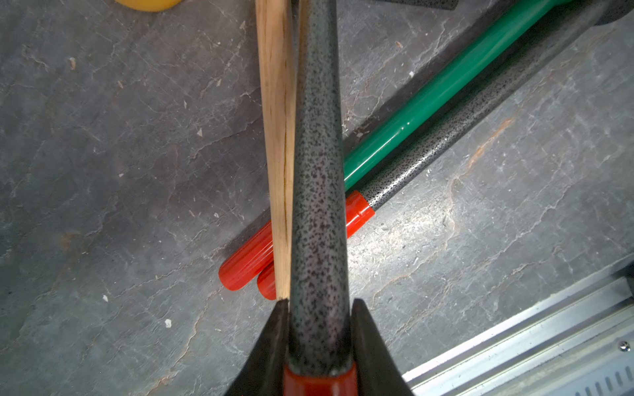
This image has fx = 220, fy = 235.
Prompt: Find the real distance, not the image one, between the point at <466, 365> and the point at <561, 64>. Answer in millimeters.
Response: 274

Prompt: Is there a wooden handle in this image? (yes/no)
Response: Yes.

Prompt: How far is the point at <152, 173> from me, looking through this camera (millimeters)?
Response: 191

